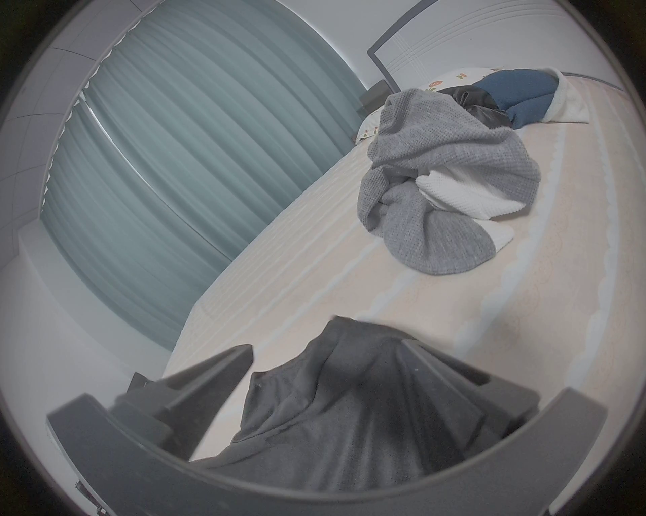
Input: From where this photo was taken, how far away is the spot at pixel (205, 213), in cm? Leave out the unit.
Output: 115
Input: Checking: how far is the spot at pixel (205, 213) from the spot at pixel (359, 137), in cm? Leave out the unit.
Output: 121
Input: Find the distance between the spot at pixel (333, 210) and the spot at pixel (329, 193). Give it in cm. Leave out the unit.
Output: 18
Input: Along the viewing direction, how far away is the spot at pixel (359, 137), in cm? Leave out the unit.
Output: 94
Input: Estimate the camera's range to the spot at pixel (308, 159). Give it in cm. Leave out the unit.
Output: 114
